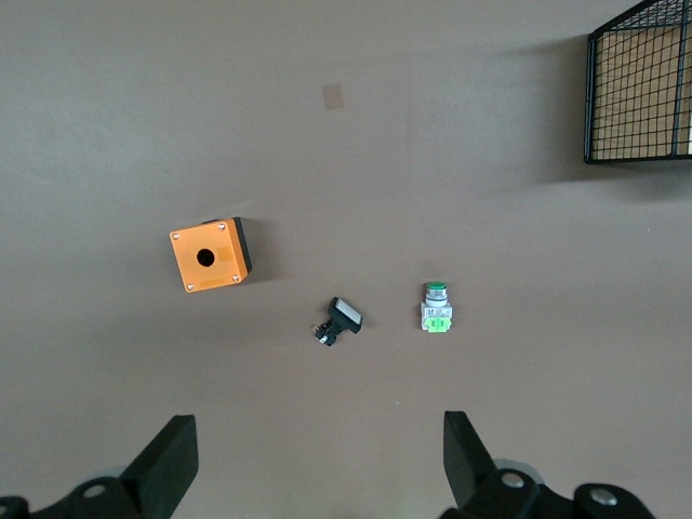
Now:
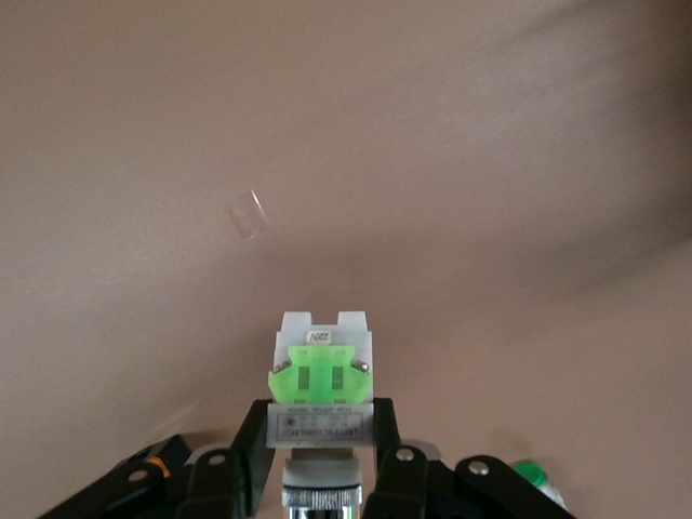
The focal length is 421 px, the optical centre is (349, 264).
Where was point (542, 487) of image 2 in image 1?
[442, 290]
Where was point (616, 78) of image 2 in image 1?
[537, 92]
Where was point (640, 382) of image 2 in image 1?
[504, 251]
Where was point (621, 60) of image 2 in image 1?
[541, 84]
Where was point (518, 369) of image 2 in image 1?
[448, 227]
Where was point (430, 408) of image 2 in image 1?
[397, 238]
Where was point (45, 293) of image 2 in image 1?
[187, 102]
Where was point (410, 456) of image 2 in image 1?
on the gripper
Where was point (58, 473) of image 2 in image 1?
[147, 223]
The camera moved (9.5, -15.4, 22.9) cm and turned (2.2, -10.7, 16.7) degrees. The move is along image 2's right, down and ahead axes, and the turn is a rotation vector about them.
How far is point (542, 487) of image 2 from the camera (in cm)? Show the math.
Match in image 1: (442, 290)
Lens distortion: small
Corrected for the turn = (442, 290) rotated by (-2.2, 10.7, -16.7) degrees = (535, 267)
Parallax in y = 267 - 487 = -220 px
Pixels from centre = 267 - 264 = 3 px
Depth = (focal length * move down - pixels from centre * move ahead) / parallax = (421 * (-15.4) - 3 * 22.9) / (-220) = (-6483.4 - 68.7) / (-220) = -6552.1 / (-220) = 29.8 cm
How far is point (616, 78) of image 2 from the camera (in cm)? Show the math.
Match in image 1: (537, 92)
Lens distortion: small
Corrected for the turn = (537, 92) rotated by (-2.2, 10.7, -16.7) degrees = (573, 33)
Parallax in y = 33 - 78 = -45 px
Pixels from centre = 33 - 264 = -231 px
Depth = (focal length * move down - pixels from centre * move ahead) / parallax = (421 * (-15.4) - (-231) * 22.9) / (-45) = (-6483.4 - (-5289.9)) / (-45) = -1193.5 / (-45) = 26.5 cm
